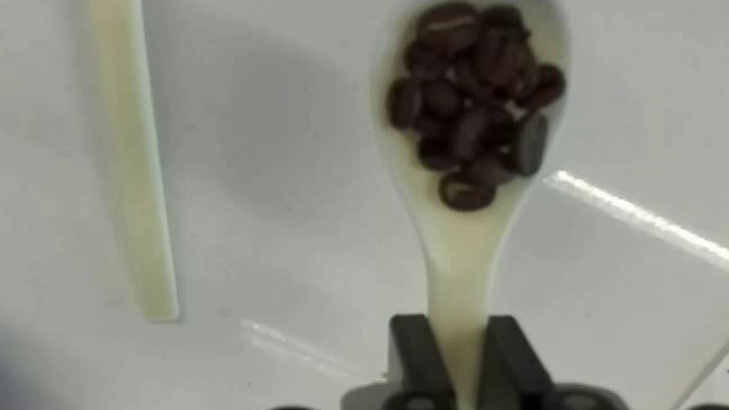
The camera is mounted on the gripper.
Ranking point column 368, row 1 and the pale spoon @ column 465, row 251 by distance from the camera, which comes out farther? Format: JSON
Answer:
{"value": "point column 368, row 1"}
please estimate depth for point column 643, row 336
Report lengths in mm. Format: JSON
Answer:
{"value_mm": 233}
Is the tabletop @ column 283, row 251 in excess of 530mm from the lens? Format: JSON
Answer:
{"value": false}
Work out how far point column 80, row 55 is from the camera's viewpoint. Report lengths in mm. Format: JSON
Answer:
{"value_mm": 205}
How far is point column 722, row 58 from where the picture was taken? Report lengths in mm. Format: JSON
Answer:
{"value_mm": 209}
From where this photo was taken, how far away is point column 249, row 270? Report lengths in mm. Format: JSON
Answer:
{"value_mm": 225}
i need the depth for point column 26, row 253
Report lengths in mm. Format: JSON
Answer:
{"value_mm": 222}
